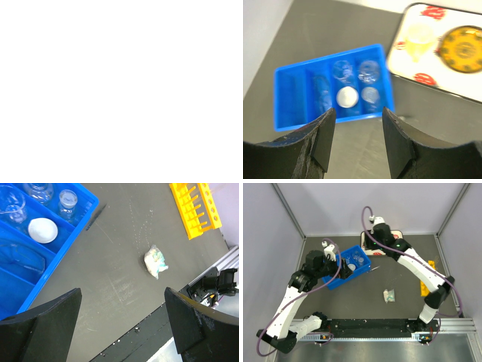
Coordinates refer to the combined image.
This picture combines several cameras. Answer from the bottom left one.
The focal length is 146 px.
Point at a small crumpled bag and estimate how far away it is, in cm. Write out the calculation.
Pixel: (156, 261)
Opposite edges: (146, 252), (162, 271)
Size in the image = sqrt((162 - 146)^2 + (271 - 252)^2) = 25 px
Actual size: about 8.4 cm
Distance from the camera = focal length * actual size / size in the image = 146 * 8.4 / 25 = 49.1 cm
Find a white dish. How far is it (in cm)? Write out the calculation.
Pixel: (43, 230)
Opposite edges: (40, 218), (45, 243)
Size in the image = sqrt((45 - 40)^2 + (243 - 218)^2) = 25 px
Actual size: about 6.3 cm
Distance from the camera = focal length * actual size / size in the image = 146 * 6.3 / 25 = 36.8 cm
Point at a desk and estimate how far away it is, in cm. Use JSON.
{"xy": [112, 280], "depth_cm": 44.7}
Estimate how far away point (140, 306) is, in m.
0.47
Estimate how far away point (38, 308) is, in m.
0.09
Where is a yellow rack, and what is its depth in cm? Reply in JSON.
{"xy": [196, 207], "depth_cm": 53.9}
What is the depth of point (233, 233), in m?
0.71
